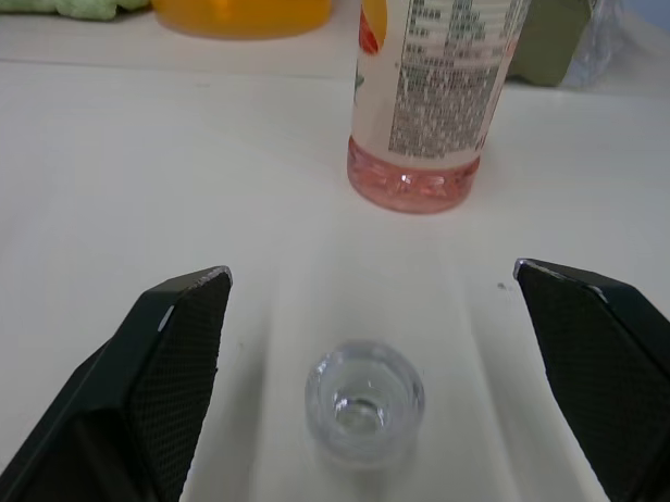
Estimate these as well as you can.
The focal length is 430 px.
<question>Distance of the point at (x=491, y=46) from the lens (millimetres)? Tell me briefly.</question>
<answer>The camera sees the point at (x=491, y=46) at a depth of 148mm.</answer>
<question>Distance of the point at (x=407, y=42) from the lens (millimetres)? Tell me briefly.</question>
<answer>The camera sees the point at (x=407, y=42) at a depth of 143mm.</answer>
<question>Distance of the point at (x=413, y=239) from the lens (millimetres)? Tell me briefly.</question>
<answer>The camera sees the point at (x=413, y=239) at a depth of 178mm.</answer>
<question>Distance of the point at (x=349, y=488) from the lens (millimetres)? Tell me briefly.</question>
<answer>The camera sees the point at (x=349, y=488) at a depth of 107mm.</answer>
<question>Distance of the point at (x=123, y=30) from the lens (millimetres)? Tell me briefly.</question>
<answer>The camera sees the point at (x=123, y=30) at a depth of 343mm.</answer>
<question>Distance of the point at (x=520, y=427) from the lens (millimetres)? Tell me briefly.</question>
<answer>The camera sees the point at (x=520, y=427) at a depth of 119mm.</answer>
